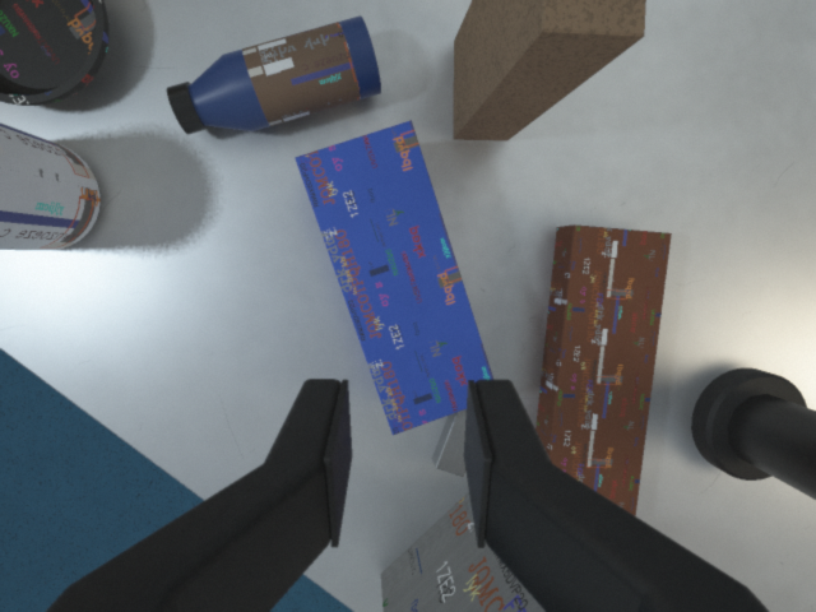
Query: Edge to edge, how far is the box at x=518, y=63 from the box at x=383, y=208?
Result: approximately 38 mm
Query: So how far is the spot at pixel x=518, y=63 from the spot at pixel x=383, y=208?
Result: approximately 113 mm
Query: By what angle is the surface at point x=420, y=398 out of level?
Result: approximately 0 degrees
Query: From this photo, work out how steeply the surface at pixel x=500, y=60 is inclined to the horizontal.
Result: approximately 90 degrees
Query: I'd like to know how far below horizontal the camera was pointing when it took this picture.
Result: approximately 82 degrees
